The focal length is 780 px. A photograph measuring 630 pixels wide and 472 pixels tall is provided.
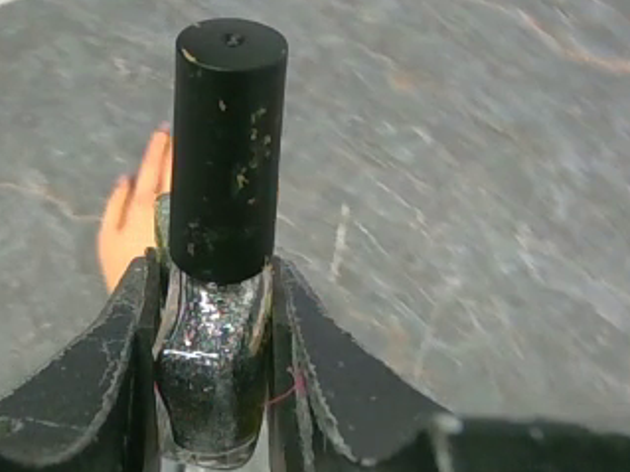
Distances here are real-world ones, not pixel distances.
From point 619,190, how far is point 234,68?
1.950 feet

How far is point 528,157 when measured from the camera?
2.113ft

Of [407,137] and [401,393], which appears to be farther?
[407,137]

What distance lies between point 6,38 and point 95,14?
0.086 m

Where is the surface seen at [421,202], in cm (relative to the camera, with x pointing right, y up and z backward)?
(8.2, 2.7, -61.5)

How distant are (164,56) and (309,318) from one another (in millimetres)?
603

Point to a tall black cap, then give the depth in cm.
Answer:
[230, 153], 9.9 cm

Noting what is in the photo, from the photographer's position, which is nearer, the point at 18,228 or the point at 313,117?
the point at 18,228

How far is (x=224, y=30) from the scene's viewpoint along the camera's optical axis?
0.096 metres

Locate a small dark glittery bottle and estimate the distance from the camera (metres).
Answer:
(210,376), 0.111 metres

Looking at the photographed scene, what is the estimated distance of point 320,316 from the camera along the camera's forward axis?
0.388 ft

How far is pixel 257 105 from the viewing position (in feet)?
0.315

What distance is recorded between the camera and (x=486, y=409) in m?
0.536

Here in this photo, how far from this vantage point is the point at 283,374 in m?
0.119

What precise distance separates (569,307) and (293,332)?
1.649 feet

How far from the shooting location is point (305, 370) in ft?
0.322

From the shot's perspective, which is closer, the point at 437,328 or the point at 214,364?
the point at 214,364

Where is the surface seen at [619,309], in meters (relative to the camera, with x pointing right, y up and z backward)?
(0.215, -0.051, -0.581)

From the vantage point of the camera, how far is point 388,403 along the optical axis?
8.8 cm
